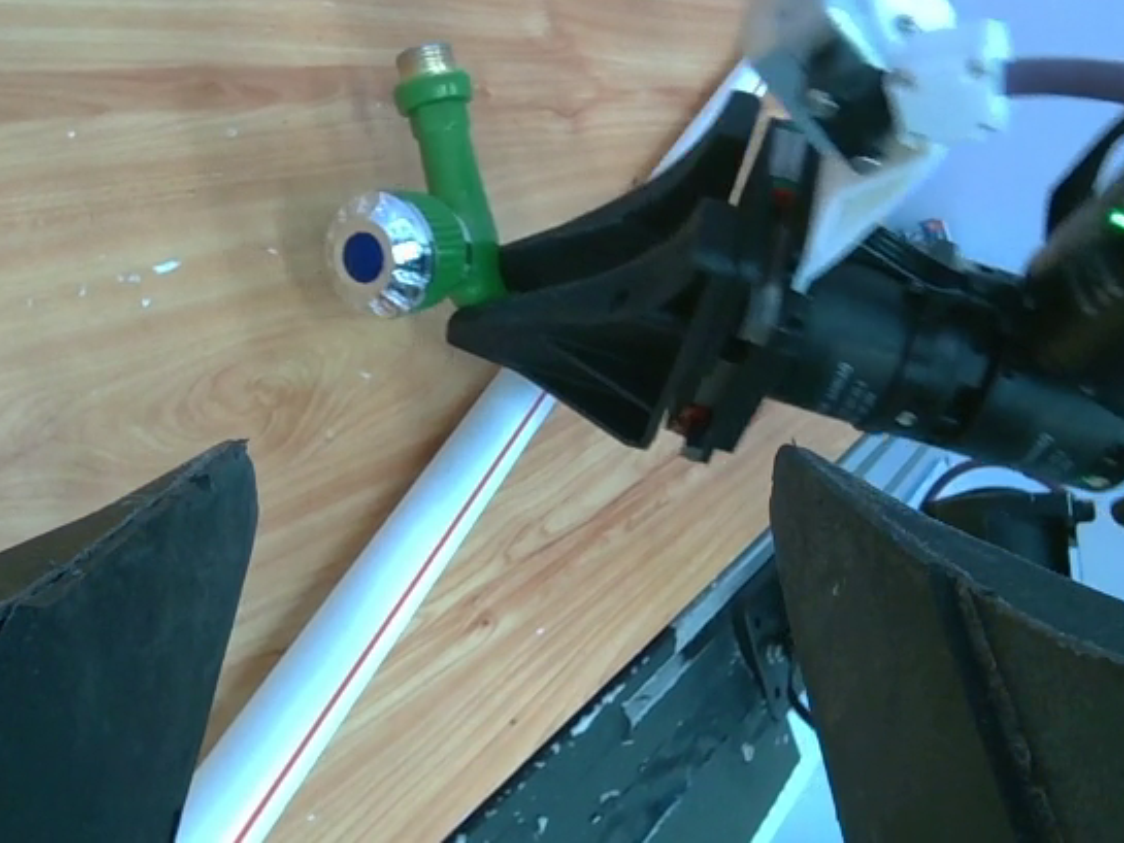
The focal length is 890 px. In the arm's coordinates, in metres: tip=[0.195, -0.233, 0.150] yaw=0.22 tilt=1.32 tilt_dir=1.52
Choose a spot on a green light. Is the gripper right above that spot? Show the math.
Green light: at (1118, 221)
Going straight down, the gripper lands at: (128, 526)
Gap right in the picture ≈ 0.108 m
Gap up in the picture ≈ 0.059 m
Picture right, in the arm's axes = (cos(yaw), sin(yaw)) = (cos(0.22), sin(0.22)) = (0.976, 0.218)
Picture up, in the arm's axes = (-sin(yaw), cos(yaw)) = (-0.218, 0.976)
Move = gap right × picture right + gap up × picture up = 0.108 × (0.976, 0.218) + 0.059 × (-0.218, 0.976) = (0.093, 0.081) m
Goal = tip + move = (0.195, -0.233) + (0.093, 0.081) = (0.288, -0.152) m
Length of the move = √(0.093² + 0.081²) = 0.123 m
Lined up (within 0.02 m)? 0.123 ≥ 0.02, so no
